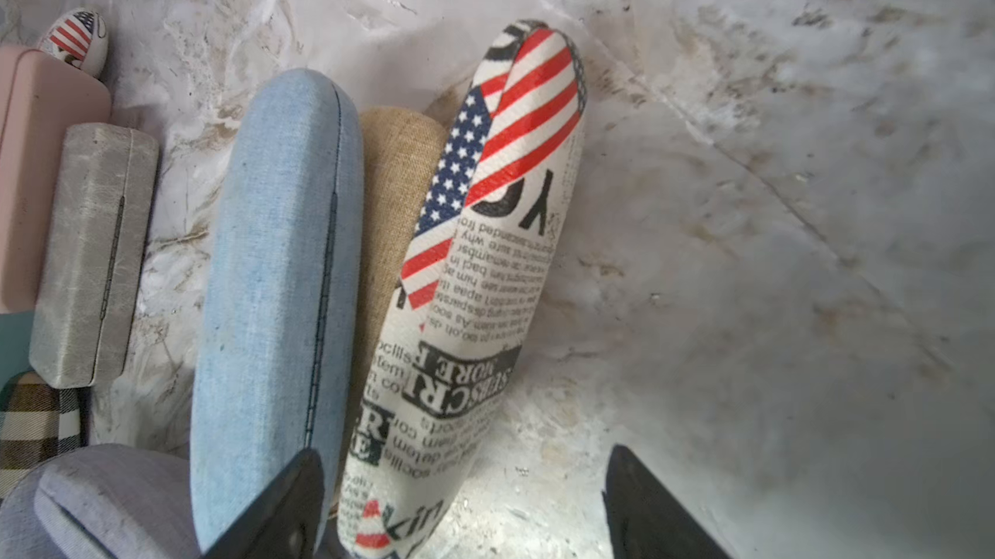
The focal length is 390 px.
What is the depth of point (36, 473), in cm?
20.9
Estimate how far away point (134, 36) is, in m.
0.31
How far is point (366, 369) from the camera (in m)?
0.14
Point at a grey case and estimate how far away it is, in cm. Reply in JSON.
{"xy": [107, 170], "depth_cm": 24.9}
